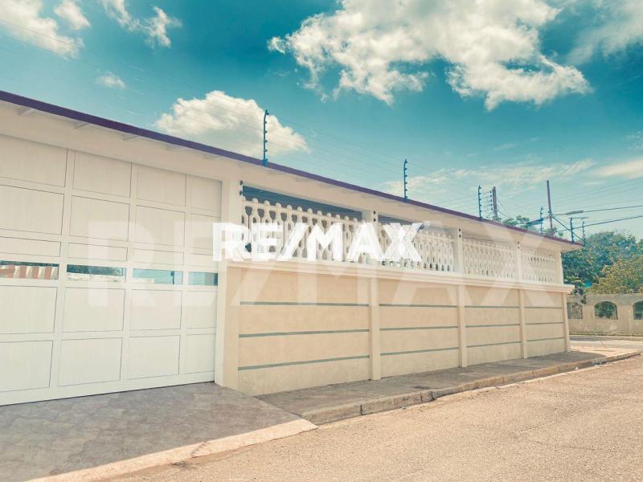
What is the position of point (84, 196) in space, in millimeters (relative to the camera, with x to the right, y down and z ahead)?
(-3250, -612, 6270)

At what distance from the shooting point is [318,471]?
431 cm

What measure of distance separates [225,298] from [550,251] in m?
12.9

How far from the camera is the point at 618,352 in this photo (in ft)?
51.4

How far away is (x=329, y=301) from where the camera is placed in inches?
344

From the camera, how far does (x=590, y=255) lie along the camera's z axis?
35.7m

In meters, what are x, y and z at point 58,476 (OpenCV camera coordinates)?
(-2.28, 2.05, 3.96)

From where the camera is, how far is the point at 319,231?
8.50 meters

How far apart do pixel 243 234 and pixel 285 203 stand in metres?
2.92

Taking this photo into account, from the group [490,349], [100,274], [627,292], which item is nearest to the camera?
[100,274]

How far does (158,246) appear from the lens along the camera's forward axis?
6.86 meters

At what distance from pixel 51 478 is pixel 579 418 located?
20.9 ft

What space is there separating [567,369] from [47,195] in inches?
494

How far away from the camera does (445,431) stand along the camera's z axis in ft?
18.7

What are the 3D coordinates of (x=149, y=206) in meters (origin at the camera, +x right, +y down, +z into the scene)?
(-2.59, -0.51, 6.85)

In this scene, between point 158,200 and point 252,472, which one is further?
point 158,200

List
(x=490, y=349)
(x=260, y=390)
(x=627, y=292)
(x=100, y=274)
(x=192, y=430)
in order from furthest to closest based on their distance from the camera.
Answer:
1. (x=627, y=292)
2. (x=490, y=349)
3. (x=260, y=390)
4. (x=100, y=274)
5. (x=192, y=430)

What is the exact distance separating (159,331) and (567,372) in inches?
403

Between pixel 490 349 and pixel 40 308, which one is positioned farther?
pixel 490 349

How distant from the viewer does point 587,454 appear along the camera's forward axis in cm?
467

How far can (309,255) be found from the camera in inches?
327

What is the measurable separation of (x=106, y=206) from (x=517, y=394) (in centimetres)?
764

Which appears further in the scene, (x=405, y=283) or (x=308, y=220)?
(x=405, y=283)
